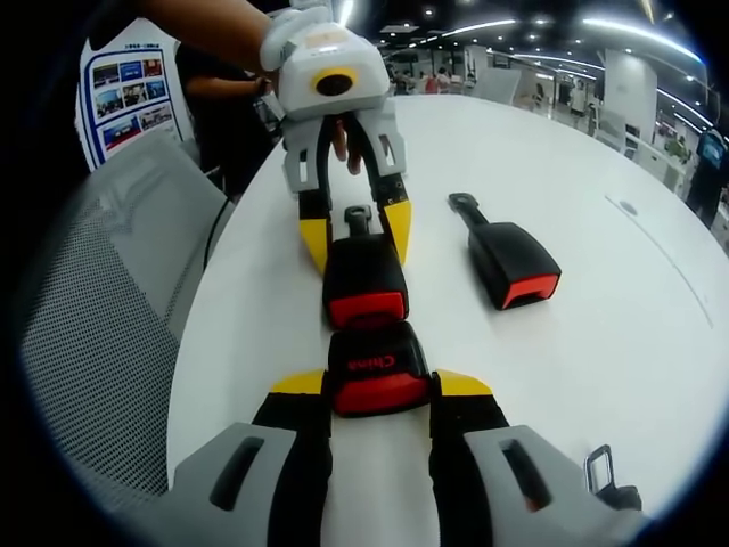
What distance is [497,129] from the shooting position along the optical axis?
1.651 ft

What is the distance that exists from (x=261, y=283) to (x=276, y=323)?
0.168ft

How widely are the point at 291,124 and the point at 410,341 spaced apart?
172mm

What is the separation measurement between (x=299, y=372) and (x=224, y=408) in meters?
0.06

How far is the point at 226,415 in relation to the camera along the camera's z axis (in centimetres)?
11.6

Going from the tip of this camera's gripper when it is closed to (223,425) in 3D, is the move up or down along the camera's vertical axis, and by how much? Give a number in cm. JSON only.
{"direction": "down", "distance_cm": 3.9}

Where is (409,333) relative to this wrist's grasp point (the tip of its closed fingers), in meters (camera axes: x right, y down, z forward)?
(0.016, -0.028, 0.001)

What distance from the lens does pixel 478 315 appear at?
0.489ft

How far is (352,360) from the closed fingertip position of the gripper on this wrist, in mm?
24

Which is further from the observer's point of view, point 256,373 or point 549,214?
point 549,214

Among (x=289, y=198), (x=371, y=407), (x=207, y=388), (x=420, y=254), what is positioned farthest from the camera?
(x=289, y=198)

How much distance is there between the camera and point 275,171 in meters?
0.42

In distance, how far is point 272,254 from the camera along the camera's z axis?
0.741ft

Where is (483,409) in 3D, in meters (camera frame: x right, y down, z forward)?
(0.040, 0.050, 0.070)

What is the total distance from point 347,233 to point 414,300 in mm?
102

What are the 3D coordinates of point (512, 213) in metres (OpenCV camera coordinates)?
(0.152, -0.062, 0.225)

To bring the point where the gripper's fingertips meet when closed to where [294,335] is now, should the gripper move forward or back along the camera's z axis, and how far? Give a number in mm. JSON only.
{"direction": "forward", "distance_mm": 32}

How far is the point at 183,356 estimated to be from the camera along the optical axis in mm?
150

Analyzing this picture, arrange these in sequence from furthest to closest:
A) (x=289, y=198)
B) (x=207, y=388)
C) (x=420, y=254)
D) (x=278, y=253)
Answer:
1. (x=289, y=198)
2. (x=278, y=253)
3. (x=420, y=254)
4. (x=207, y=388)

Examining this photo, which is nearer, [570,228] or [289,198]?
[570,228]

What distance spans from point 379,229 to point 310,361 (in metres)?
0.14

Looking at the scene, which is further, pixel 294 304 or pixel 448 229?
pixel 448 229

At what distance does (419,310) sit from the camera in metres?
0.16

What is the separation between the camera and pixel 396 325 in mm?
131

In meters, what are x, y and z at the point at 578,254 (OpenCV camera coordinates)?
(0.200, -0.016, 0.170)

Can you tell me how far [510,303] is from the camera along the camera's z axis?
14.1cm

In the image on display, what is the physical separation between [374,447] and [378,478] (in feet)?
0.06
